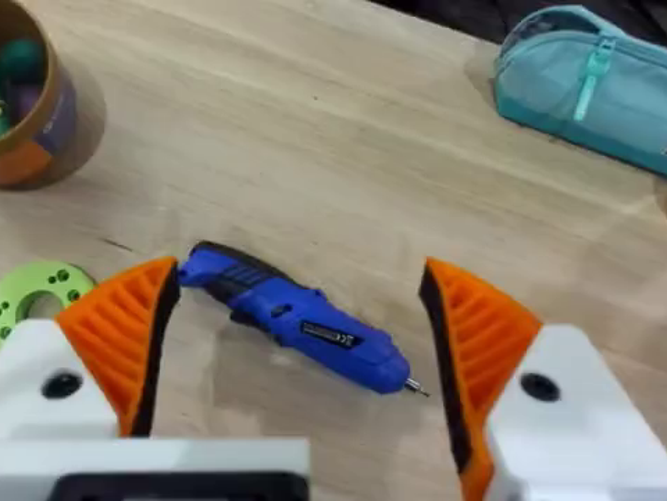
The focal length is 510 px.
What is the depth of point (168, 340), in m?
0.426
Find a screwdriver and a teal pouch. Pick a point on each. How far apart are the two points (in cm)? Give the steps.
Screwdriver: at (296, 320), depth ≈ 39.5 cm
Teal pouch: at (609, 84), depth ≈ 42.7 cm
Difference across the image ≈ 32.8 cm
Depth difference = 42.7 - 39.5 = 3.2 cm
Distance = sqrt(difference across the image^2 + depth difference^2) = sqrt(32.8^2 + 3.2^2) = 33.0 cm
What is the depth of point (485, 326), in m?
0.156
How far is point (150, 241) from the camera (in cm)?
44.3
